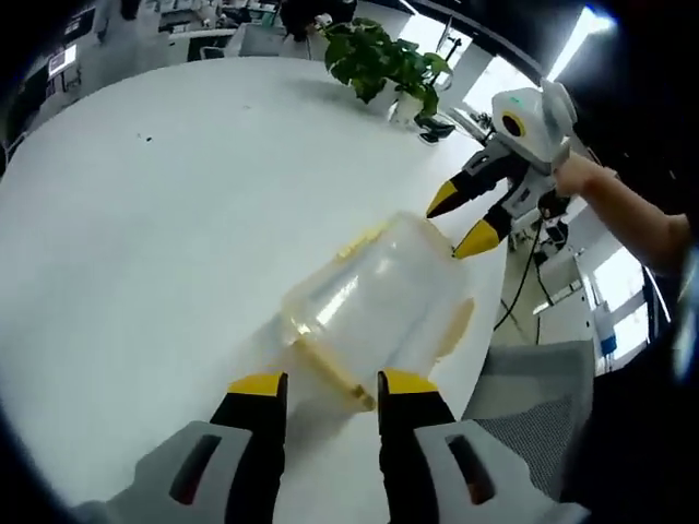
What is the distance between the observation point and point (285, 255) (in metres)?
0.23

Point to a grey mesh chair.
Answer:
[524, 404]

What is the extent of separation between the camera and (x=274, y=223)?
0.24 m

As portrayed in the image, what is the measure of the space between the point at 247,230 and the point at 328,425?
0.20 m

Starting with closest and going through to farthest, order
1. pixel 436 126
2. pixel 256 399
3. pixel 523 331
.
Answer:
pixel 256 399 → pixel 436 126 → pixel 523 331

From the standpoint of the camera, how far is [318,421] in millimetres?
159

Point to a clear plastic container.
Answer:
(378, 300)

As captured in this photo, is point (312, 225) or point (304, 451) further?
point (312, 225)

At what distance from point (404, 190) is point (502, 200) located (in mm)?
231

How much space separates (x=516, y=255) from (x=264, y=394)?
11.098 ft

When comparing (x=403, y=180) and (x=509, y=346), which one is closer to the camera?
(x=509, y=346)

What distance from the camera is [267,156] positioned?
300mm

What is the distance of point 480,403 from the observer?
0.24 metres

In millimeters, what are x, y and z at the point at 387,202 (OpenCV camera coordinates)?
(71, -96, 349)

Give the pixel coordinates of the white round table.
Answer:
[142,240]

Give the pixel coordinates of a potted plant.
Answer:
(382, 60)

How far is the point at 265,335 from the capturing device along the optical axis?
7.18 inches

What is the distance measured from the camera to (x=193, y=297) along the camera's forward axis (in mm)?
171

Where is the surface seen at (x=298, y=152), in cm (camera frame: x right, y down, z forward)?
(-6.8, -17.6, 33.2)

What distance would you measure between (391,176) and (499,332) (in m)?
1.89

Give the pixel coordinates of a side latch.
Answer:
[452,322]

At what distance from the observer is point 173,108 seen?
0.949 feet
